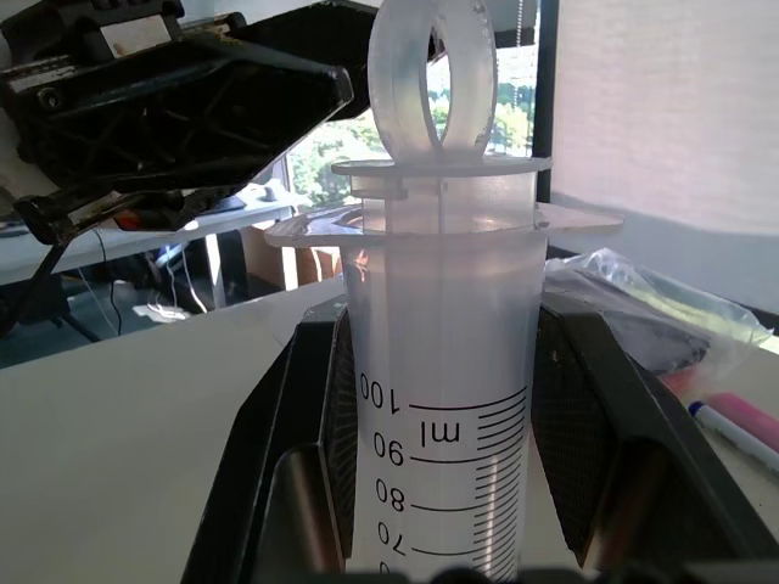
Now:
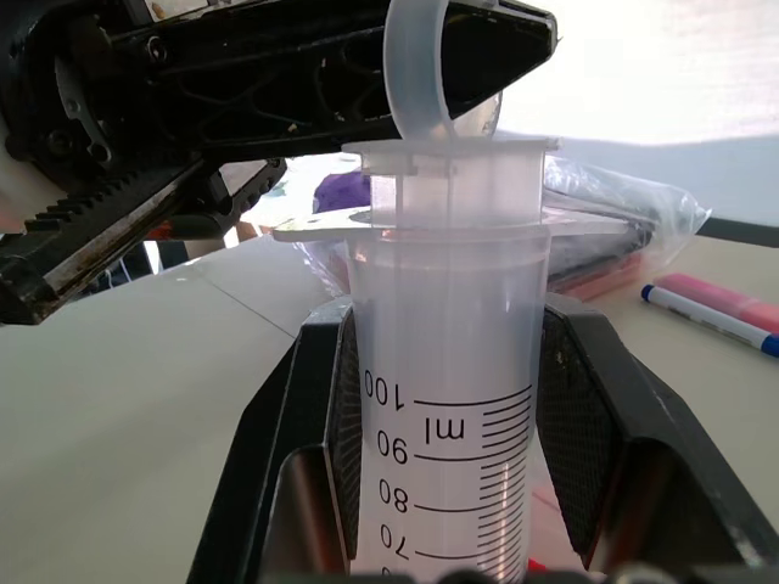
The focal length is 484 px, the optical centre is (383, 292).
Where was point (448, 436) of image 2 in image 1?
moved
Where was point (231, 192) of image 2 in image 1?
on the gripper
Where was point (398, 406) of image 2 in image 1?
moved
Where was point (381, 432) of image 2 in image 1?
moved
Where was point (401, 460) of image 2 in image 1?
moved
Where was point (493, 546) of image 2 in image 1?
moved
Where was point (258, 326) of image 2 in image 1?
hidden
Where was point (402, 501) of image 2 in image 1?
moved
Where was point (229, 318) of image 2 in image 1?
hidden
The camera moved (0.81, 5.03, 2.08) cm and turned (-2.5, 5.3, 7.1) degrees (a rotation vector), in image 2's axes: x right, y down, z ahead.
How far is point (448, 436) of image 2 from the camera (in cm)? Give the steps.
In image 1: it moved, so can't triangulate
Depth by eye ≈ 8.1 cm
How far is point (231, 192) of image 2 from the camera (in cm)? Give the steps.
In image 1: it moves with the camera, so can't triangulate
Depth by eye ≈ 11.3 cm
